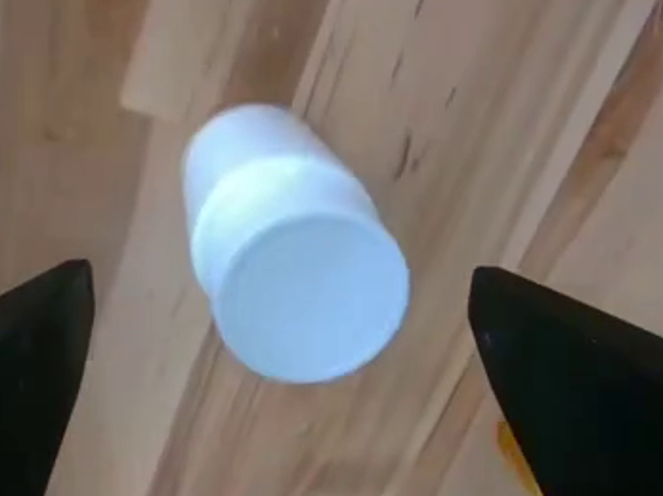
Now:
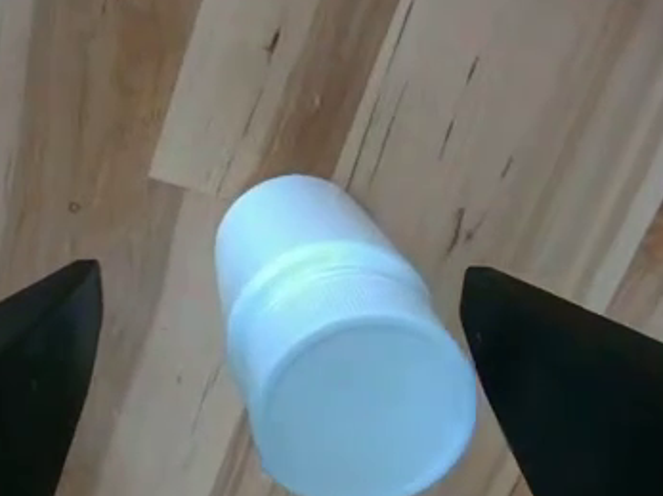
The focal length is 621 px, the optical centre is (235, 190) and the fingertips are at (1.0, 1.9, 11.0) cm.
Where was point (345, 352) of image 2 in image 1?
[293, 243]
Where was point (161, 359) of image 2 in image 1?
[133, 275]
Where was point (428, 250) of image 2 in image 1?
[379, 174]
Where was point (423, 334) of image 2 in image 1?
[363, 228]
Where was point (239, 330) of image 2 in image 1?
[203, 243]
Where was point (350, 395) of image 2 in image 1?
[299, 283]
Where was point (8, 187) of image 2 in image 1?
out of view
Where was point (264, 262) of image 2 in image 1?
[221, 179]
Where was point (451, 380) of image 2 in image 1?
[386, 269]
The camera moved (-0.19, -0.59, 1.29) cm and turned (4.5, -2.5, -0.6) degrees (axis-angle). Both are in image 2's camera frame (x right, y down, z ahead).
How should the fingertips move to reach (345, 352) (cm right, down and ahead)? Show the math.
Same point in image 1: (293, 243)
Lens distortion: small
With the camera's turn undone = (293, 243) rotated by (-4.5, 2.5, 0.6) degrees = (320, 294)
Shift in y = 294 - 352 = -58 px
Pixels from centre = 294 - 190 = 104 px
Depth = (focal length * move down - pixels from centre * move ahead) / shift = (621 * (-0.59) - 104 * 1.29) / (-58) = (-366.39 - 134.16) / (-58) = -500.55 / (-58) = 8.6 cm
Right of the camera = (x - centre x) * depth / focal length = (345 - 235) * 8.6 / 621 = 1.5 cm
Down from the camera = (y - centre y) * depth / focal length = (352 - 190) * 8.6 / 621 = 2.2 cm
From the fingertips = (right, down, depth) - fingertips = (1.5, 2.2, 8.6) - (1.0, 1.9, 11.0) = (0.5, 0.3, -2.4) cm
Between the fingers? yes
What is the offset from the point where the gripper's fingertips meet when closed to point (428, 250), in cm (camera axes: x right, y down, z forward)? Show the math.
Same point in image 1: (379, 174)
Lens distortion: small
With the camera's turn undone = (379, 174) rotated by (-4.5, 2.5, 0.6) degrees = (408, 225)
Shift in y = 225 - 250 = -25 px
Pixels from centre = 225 - 190 = 35 px
Depth = (focal length * move down - pixels from centre * move ahead) / shift = (621 * (-0.59) - 35 * 1.29) / (-25) = (-366.39 - 45.15) / (-25) = -411.54 / (-25) = 16.5 cm
Right of the camera = (x - centre x) * depth / focal length = (428 - 235) * 16.5 / 621 = 5.1 cm
Down from the camera = (y - centre y) * depth / focal length = (250 - 190) * 16.5 / 621 = 1.6 cm
From the fingertips = (right, down, depth) - fingertips = (5.1, 1.6, 16.5) - (1.0, 1.9, 11.0) = (4.1, -0.3, 5.5) cm
Between the fingers? no
